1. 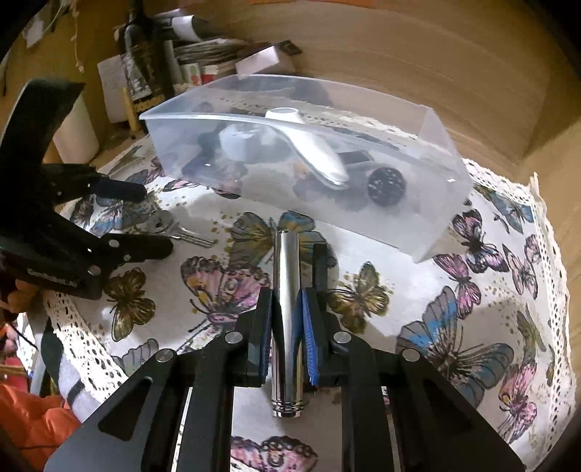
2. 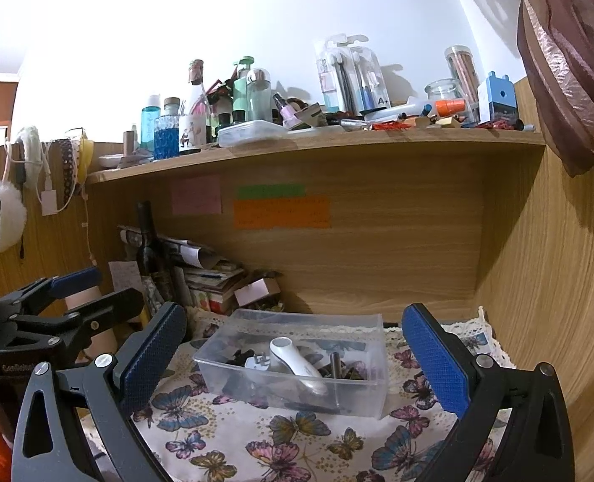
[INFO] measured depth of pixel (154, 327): 8.5 cm
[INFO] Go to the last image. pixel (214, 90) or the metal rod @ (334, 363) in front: The metal rod @ (334, 363)
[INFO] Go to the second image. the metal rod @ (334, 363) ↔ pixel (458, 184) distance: 38.9 cm
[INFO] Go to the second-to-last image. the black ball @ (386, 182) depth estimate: 11.6 cm
